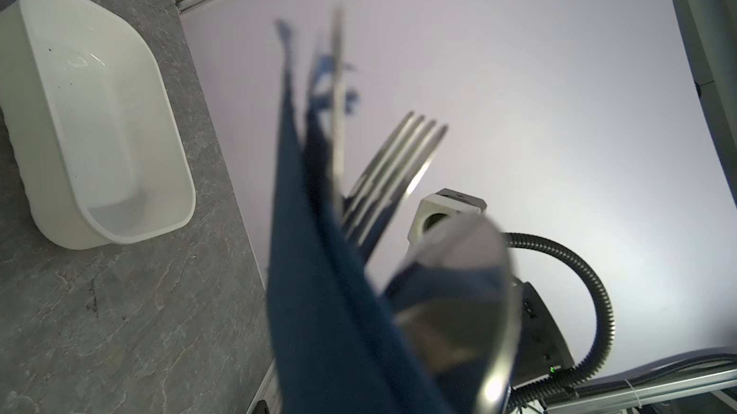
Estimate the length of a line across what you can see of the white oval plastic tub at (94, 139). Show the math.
True size: about 17.1 cm
Edges: (9, 133), (164, 87)
Apparent size = sqrt((164 - 9)^2 + (133 - 87)^2) = 162 px
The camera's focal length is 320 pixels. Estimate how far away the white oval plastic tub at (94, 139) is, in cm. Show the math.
Distance from the camera = focal length * true size / apparent size = 320 * 17.1 / 162 = 33.8 cm
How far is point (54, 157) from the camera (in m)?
0.26
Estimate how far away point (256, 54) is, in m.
0.71
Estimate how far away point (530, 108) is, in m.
0.65
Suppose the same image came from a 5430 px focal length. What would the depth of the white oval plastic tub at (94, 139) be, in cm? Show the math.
Distance from the camera = focal length * true size / apparent size = 5430 * 17.1 / 162 = 573.2 cm
